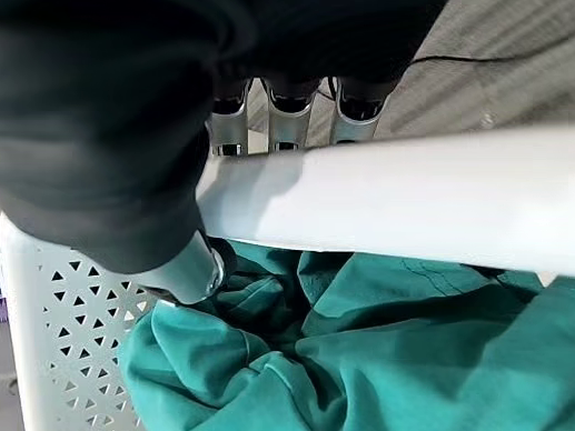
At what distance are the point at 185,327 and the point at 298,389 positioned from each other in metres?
0.059

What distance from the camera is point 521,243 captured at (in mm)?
67

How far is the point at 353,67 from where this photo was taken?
90 millimetres

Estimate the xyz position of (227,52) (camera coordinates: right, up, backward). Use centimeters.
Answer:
(-1.1, 2.9, -6.6)

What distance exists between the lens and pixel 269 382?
11.6cm

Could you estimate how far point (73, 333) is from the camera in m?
0.164

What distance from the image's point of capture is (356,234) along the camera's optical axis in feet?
0.273

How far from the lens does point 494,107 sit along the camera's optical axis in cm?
69.9

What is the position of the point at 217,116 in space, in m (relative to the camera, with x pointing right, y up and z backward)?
(-0.024, 0.033, -0.120)

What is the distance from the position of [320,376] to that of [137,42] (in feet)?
0.353

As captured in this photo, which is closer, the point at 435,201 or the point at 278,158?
the point at 435,201

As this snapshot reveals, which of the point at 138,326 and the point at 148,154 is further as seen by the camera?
the point at 138,326

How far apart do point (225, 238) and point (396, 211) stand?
0.056 meters

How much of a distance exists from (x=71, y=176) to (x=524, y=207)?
74 mm

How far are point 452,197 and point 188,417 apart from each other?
123 mm

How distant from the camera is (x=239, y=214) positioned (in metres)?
0.102

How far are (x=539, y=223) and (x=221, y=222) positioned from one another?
77mm

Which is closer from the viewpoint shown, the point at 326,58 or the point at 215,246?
the point at 326,58

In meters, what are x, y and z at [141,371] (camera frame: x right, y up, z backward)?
(-0.063, -0.068, -0.143)

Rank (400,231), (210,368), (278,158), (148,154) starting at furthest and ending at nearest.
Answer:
(210,368), (278,158), (400,231), (148,154)

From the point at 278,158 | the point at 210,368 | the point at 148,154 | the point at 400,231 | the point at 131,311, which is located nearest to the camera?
the point at 148,154

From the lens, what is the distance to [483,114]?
714 mm

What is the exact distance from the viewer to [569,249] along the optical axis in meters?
0.064
